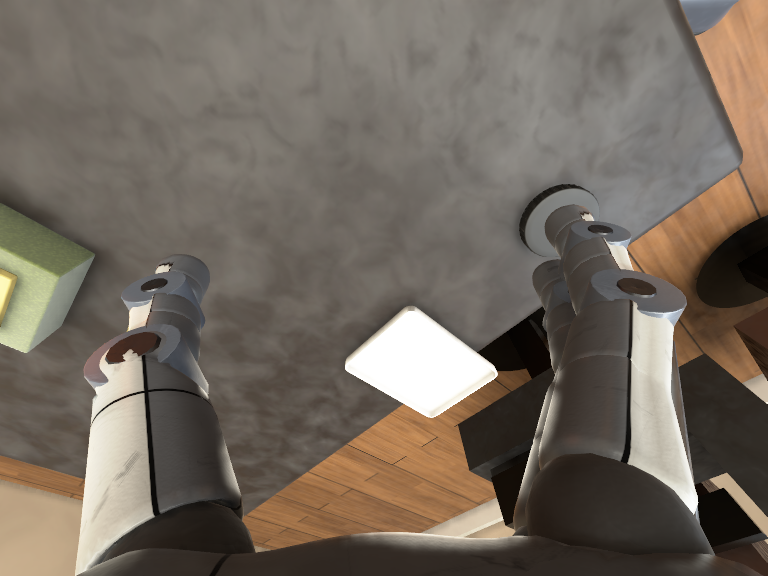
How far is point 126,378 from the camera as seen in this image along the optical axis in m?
0.067

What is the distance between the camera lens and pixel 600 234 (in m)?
0.095

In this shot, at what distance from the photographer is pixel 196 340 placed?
92mm

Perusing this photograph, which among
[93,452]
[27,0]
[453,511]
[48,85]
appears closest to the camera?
[93,452]

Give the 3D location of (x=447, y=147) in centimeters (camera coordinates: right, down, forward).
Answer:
(5.3, -11.8, 26.7)

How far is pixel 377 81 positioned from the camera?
0.240 m

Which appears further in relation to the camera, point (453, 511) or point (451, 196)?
point (453, 511)

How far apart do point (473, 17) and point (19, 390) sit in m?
0.648

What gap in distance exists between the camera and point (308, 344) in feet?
1.257

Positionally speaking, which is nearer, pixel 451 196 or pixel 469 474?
pixel 451 196

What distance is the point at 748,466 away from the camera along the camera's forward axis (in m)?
0.522

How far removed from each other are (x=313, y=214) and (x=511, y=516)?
2.524ft

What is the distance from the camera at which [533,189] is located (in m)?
0.289

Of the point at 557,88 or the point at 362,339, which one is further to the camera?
the point at 362,339

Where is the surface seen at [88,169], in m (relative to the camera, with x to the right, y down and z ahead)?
(-0.248, -0.099, 0.267)

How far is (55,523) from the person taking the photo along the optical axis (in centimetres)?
198.2

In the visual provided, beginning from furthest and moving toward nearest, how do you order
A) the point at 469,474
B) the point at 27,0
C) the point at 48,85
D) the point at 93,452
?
1. the point at 469,474
2. the point at 48,85
3. the point at 27,0
4. the point at 93,452

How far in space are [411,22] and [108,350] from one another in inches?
10.29

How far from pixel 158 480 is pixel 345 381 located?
1.258ft

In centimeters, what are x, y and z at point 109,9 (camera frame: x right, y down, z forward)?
(-18.3, -18.6, 21.3)

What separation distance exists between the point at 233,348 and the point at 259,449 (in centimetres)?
21.7

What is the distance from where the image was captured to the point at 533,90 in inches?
9.71

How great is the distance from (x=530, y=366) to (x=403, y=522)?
2063 mm
